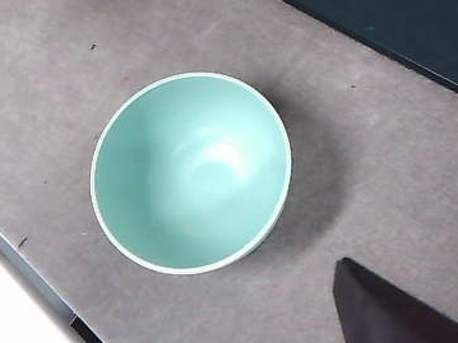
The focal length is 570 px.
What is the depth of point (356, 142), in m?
0.353
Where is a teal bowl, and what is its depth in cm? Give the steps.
Location: (190, 170)
Endpoints: (190, 73), (190, 274)
Apparent span = 274 − 73 = 201 px
Actual span ≈ 12.0 cm
Distance from the camera = focal length × actual span ÷ apparent span = 570 × 12.0 ÷ 201 = 34.0 cm
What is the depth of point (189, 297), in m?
0.357
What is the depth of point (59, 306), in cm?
38.9
